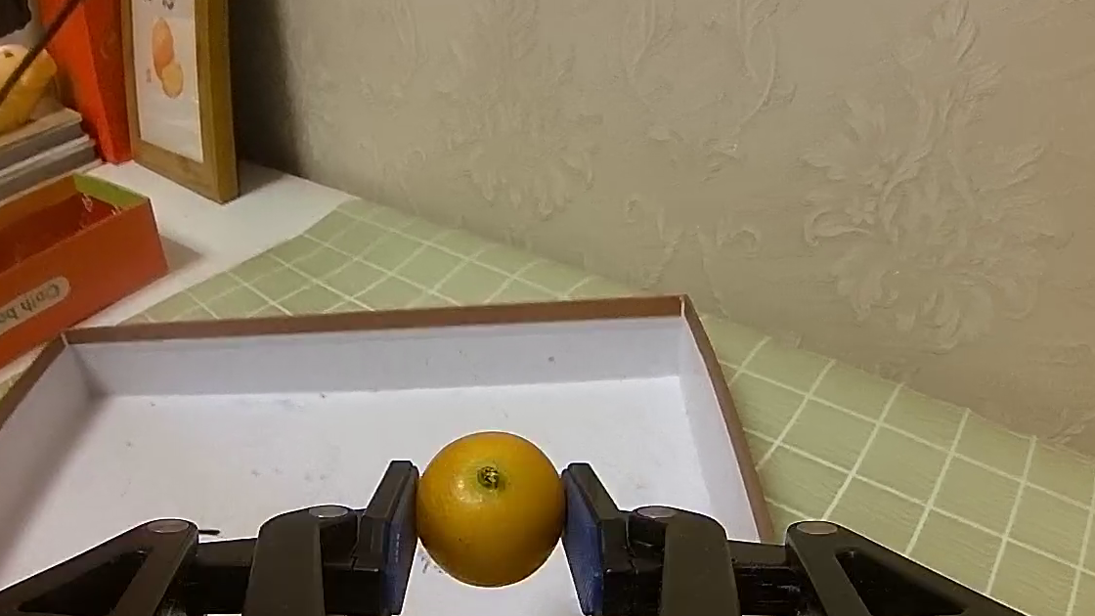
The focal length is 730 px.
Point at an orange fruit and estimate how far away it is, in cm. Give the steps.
Position in the image: (489, 496)
Edges: (490, 432), (490, 586)
Apparent size = 586 - 432 = 154 px
True size: about 2.8 cm
Depth = focal length * true size / apparent size = 730 * 2.8 / 154 = 13.3 cm
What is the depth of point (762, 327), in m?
0.395
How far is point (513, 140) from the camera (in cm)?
47.1
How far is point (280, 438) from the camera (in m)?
0.336
